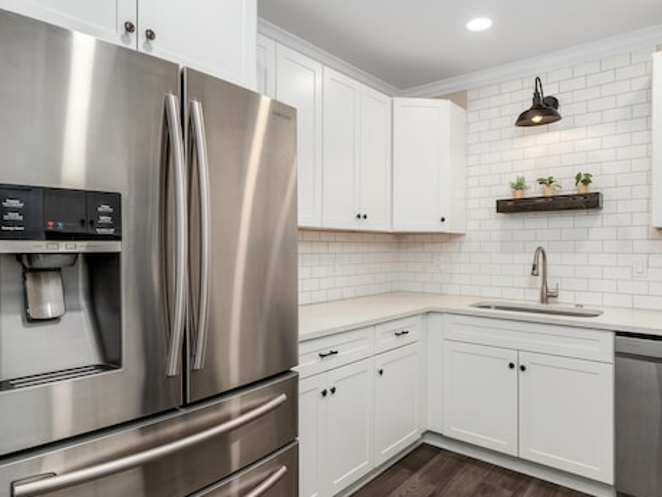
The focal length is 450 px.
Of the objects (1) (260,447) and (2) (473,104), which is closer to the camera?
(1) (260,447)

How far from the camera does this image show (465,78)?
136 inches

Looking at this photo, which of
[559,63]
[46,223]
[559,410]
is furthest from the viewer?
[559,63]

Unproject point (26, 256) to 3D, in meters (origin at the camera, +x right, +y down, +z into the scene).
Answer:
(-0.70, 0.02, 1.08)

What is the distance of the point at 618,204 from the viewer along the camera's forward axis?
2810 mm

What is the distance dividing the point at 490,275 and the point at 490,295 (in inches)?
5.9

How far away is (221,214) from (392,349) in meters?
1.60

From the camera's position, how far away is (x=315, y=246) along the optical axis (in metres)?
3.08

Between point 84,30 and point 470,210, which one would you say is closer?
point 84,30

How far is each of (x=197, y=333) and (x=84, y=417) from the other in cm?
32

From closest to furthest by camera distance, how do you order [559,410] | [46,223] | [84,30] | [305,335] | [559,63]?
[46,223] < [84,30] < [305,335] < [559,410] < [559,63]

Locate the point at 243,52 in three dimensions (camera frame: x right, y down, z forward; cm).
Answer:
(-34, -77, 179)

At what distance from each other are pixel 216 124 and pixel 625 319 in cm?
227

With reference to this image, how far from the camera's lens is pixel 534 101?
2.77 m

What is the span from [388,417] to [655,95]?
2345 millimetres

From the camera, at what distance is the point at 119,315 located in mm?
1147

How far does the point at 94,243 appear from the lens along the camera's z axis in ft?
3.61

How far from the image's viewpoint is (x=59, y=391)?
3.43 feet

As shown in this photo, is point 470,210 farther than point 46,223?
Yes

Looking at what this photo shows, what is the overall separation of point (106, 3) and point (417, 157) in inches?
88.8

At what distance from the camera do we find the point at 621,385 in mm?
2230

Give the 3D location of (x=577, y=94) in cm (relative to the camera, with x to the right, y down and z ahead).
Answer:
(166, -104, 296)

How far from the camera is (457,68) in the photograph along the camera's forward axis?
3.33 meters
